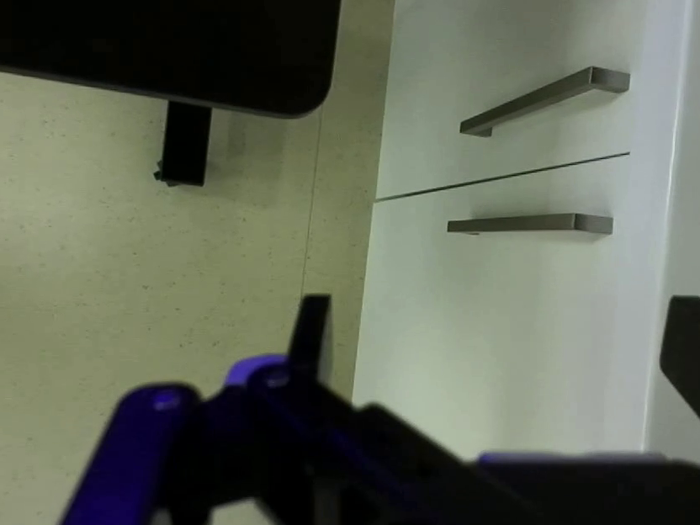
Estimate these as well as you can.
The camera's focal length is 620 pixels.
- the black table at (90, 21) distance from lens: 299 millimeters
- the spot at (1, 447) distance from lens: 1126 millimeters
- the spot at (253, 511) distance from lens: 1211 millimeters
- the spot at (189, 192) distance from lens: 1159 millimeters
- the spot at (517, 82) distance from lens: 610 millimeters
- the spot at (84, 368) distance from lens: 1146 millimeters
